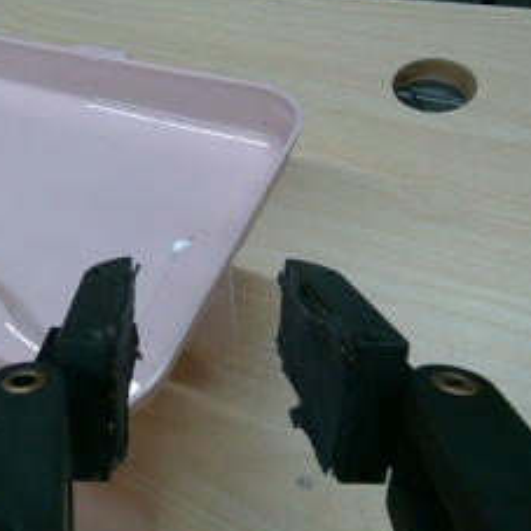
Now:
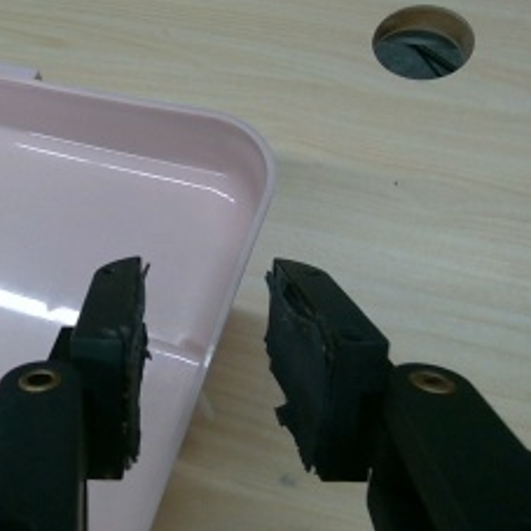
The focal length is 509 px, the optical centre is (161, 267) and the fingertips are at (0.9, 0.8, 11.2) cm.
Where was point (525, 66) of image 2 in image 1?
[518, 107]
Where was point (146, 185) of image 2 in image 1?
[199, 143]
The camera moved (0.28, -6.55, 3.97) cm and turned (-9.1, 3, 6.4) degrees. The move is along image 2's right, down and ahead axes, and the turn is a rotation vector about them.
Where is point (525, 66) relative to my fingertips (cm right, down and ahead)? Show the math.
Same point in image 1: (518, 107)
Lens distortion: small
With the camera's turn undone = (518, 107) rotated by (9.1, -3, -6.4) degrees = (478, -20)
Disparity in y = -20 - 66 = -86 px
Pixels from centre = -20 - 267 = -287 px
Depth = (focal length * move down - pixels from centre * move ahead) / disparity = (509 * (-6.55) - (-287) * 3.97) / (-86) = (-3333.95 - (-1139.39)) / (-86) = -2194.56 / (-86) = 25.5 cm
Right of the camera: about 18.4 cm
Down from the camera: about -10.2 cm
Offset = (right, down, depth) - fingertips = (18.4, -10.2, 25.5) - (0.9, 0.8, 11.2) = (17.5, -11.0, 14.3) cm
Between the fingers? no
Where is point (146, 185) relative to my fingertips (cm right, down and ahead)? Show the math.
Same point in image 1: (199, 143)
Lens distortion: small
With the camera's turn undone = (199, 143) rotated by (9.1, -3, -6.4) degrees = (154, 51)
Disparity in y = 51 - 185 = -134 px
Pixels from centre = 51 - 267 = -216 px
Depth = (focal length * move down - pixels from centre * move ahead) / disparity = (509 * (-6.55) - (-216) * 3.97) / (-134) = (-3333.95 - (-857.52)) / (-134) = -2476.43 / (-134) = 18.5 cm
Right of the camera = (x - centre x) * depth / focal length = (146 - 161) * 18.5 / 509 = -0.5 cm
Down from the camera = (y - centre y) * depth / focal length = (185 - 267) * 18.5 / 509 = -3.0 cm
Offset = (right, down, depth) - fingertips = (-0.5, -3.0, 18.5) - (0.9, 0.8, 11.2) = (-1.4, -3.8, 7.3) cm
Between the fingers? no
